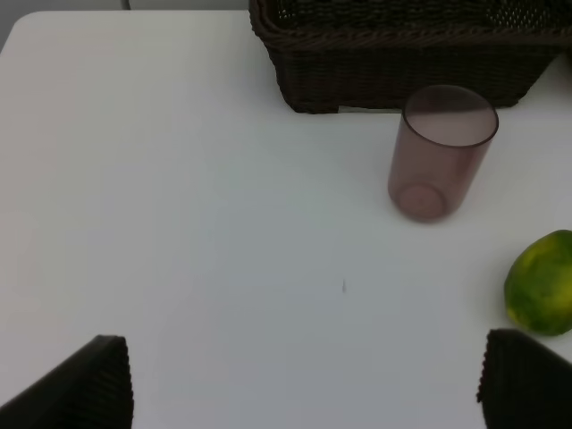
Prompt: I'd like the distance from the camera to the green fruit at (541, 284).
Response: Maybe 35 cm.

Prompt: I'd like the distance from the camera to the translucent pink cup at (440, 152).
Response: Maybe 37 cm.

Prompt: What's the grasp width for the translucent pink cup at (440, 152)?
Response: My estimate is 6 cm.

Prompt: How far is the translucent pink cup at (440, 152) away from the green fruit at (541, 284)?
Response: About 11 cm apart.

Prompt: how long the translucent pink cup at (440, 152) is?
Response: I'd say 11 cm.

